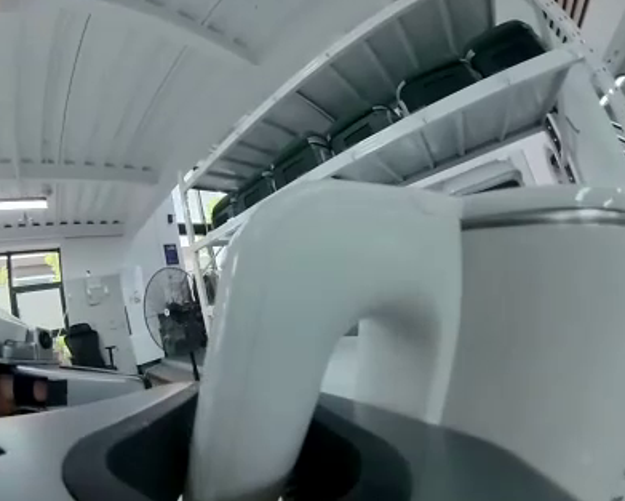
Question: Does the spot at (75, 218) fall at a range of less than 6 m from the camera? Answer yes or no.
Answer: Yes

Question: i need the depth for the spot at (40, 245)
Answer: 2.37 m

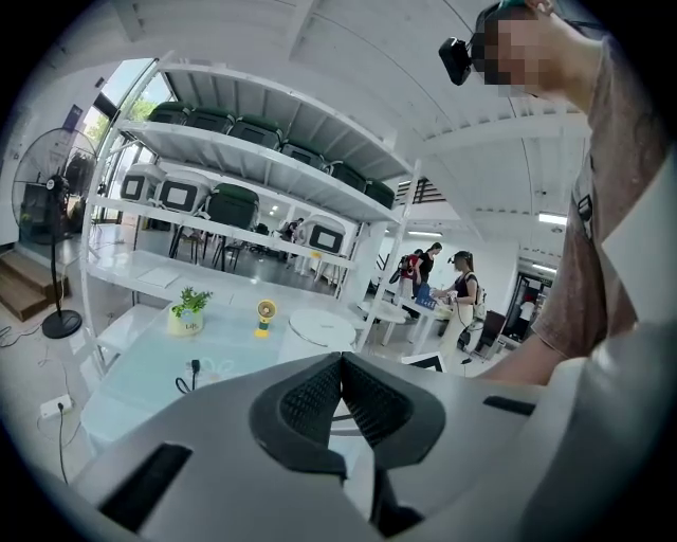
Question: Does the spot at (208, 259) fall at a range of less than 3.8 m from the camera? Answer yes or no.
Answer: Yes

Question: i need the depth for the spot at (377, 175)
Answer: 1.36 m

